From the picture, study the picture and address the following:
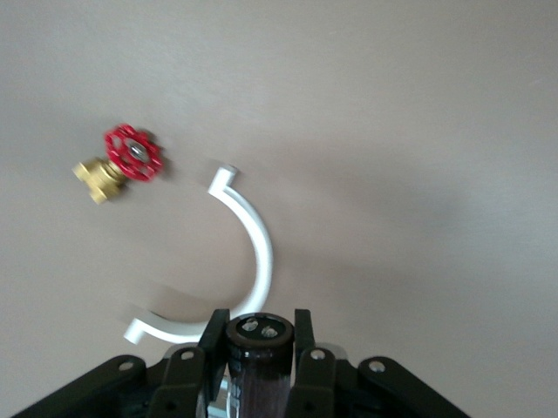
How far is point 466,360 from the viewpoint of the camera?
1.130ft

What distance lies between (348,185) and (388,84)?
0.093m

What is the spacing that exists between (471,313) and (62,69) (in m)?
0.446

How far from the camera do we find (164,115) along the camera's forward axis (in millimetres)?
302

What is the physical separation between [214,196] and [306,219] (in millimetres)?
87

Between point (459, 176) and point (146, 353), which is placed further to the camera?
point (146, 353)

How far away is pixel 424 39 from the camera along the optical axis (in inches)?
10.95

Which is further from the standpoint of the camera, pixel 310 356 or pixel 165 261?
pixel 165 261

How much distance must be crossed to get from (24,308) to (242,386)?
33.8 centimetres

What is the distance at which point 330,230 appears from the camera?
32.0cm

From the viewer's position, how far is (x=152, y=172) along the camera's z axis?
0.943 feet

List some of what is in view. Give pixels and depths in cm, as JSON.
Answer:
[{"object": "electrolytic capacitor", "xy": [259, 360], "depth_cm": 12.8}]

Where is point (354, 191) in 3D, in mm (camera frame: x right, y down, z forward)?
(66, -20, 310)

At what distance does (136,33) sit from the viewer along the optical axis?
287 millimetres

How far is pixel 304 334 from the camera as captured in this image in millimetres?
135

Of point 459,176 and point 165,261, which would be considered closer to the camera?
point 459,176

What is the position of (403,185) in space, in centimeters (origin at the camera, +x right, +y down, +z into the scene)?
(11.0, -2.5, 30.7)

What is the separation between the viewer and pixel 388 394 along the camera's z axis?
0.315ft
